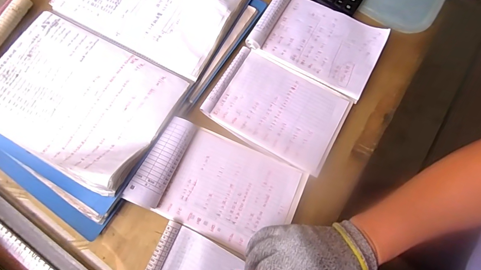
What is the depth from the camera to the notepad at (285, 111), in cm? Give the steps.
Edges: (219, 79), (334, 139)
Physical size parallel to the image plane ≈ 20.5 cm
Size in pixels = √((334 - 219)² + (139 - 79)²) = 130 px
Focal length ≈ 290 px
Distance = focal length · physical size / size in pixels = 290 · 20.5 / 130 = 45.7 cm
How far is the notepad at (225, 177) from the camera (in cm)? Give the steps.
Edges: (147, 155), (290, 221)
Physical size parallel to the image plane ≈ 22.9 cm
Size in pixels = √((290 - 147)² + (221 - 155)²) = 157 px
Distance = focal length · physical size / size in pixels = 290 · 22.9 / 157 = 42.3 cm
